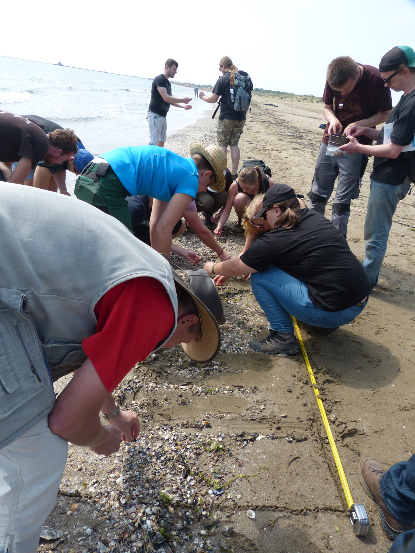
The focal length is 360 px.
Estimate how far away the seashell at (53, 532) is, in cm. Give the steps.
Edge pixels: (41, 530), (62, 537)
Real span ≈ 10.1 cm
Span in the image = sqrt((62 - 41)^2 + (537 - 530)^2) = 22 px
Depth = focal length * real span / span in the image = 360 * 10.1 / 22 = 165.3 cm
